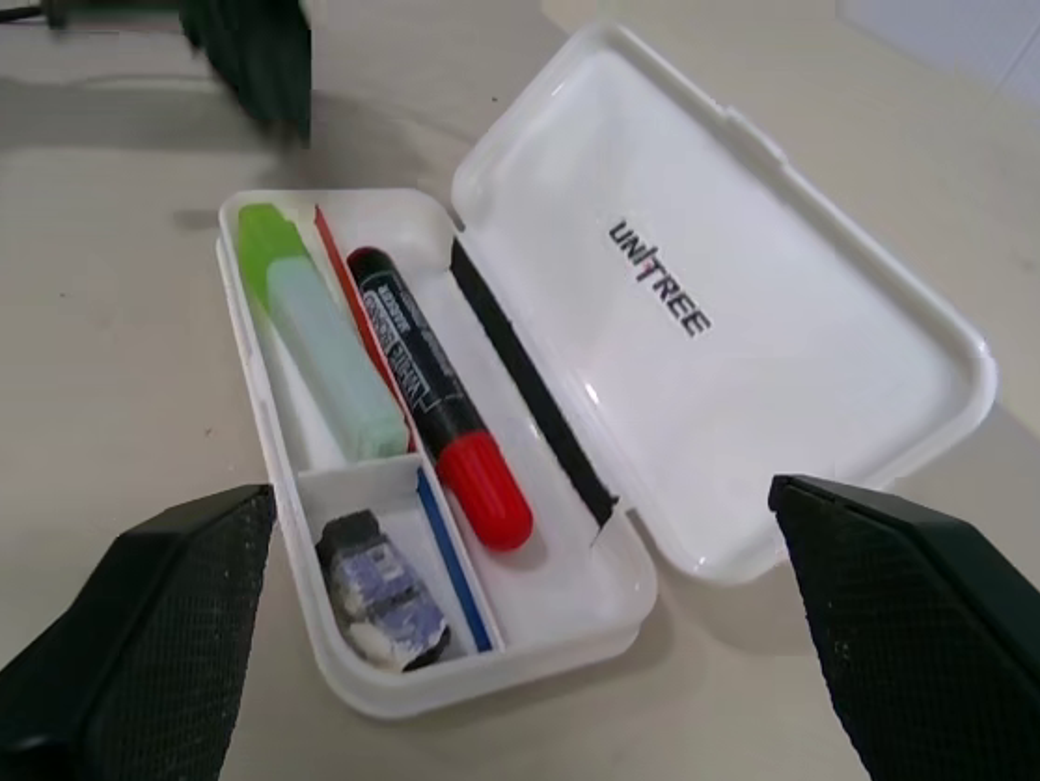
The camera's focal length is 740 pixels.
If the arm was aimed at the red marker near [466, 455] but stopped at the pale green marker near [280, 274], on which side of its target did it miss, left or right?
Answer:
left
If something is placed just left of the red marker near [466, 455] in the picture, is it on the side of the red marker near [466, 455] that faces the pale green marker near [280, 274]?
Answer:
yes
If this photo were turned upside down, which would then appear higher in it: the pale green marker near [280, 274] or the red marker near [466, 455]?
Answer:
the red marker
